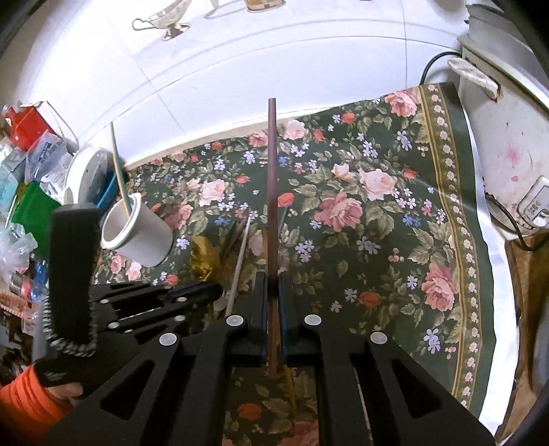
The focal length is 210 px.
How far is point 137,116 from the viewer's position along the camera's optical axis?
35.3 centimetres

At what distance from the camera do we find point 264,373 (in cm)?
18.9

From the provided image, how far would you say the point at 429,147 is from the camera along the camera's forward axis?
0.673 ft

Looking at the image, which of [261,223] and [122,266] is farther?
[122,266]

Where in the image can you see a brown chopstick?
[272, 178]

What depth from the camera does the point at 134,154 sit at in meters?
0.459

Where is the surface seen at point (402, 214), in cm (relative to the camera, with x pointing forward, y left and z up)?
(23.2, -17.2, 1.6)

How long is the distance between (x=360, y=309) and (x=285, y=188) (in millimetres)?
195

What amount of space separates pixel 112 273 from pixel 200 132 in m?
0.344

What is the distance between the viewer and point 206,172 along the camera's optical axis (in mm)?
387

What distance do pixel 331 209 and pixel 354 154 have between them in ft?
0.360

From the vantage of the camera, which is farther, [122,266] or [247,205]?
[122,266]

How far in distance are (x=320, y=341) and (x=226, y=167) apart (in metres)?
0.353

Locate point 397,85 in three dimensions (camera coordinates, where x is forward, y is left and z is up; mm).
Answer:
(246, -218, 238)

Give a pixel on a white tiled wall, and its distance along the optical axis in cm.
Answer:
[240,68], 27.2 cm

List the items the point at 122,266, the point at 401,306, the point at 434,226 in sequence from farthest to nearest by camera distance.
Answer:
the point at 122,266 > the point at 434,226 > the point at 401,306

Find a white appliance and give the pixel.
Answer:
(508, 144)

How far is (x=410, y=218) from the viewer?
22.6cm

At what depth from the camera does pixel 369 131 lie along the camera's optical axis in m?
0.269

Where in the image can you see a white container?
(86,171)

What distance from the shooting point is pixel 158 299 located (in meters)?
0.156
